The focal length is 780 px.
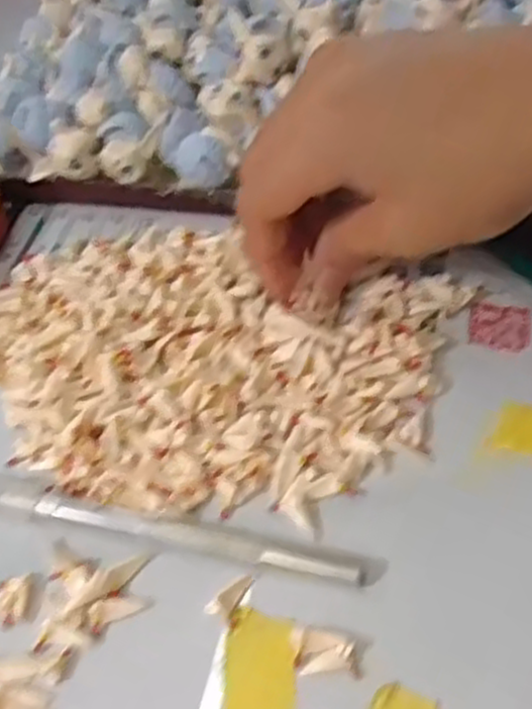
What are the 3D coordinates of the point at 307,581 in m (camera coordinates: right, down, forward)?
(0.012, 0.068, 0.226)

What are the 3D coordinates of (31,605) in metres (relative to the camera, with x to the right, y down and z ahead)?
(-0.071, 0.076, 0.227)

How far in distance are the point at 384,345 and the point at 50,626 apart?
146 millimetres

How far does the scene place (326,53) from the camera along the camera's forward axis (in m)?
0.24

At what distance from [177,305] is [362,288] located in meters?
0.07

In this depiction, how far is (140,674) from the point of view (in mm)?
212

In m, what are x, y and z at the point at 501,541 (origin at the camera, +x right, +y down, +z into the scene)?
(0.074, 0.059, 0.238)

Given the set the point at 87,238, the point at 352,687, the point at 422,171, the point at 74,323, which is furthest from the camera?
the point at 87,238

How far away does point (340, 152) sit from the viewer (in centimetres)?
24.4

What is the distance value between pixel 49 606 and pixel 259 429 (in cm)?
8.9

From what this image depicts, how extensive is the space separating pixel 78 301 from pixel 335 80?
12.6 cm

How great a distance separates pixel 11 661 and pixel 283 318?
0.486ft

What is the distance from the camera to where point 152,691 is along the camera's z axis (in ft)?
0.69

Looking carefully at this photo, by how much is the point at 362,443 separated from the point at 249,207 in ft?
0.28

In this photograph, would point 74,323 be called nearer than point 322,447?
No

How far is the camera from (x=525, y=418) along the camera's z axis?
0.26 metres

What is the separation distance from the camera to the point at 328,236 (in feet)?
0.94

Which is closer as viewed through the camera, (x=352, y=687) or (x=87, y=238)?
(x=352, y=687)

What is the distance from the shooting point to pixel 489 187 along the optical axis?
0.779 ft

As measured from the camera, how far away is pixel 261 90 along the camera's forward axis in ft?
1.18

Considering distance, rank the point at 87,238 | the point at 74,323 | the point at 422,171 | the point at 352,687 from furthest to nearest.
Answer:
the point at 87,238
the point at 74,323
the point at 422,171
the point at 352,687

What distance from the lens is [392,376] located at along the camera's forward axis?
0.27 meters
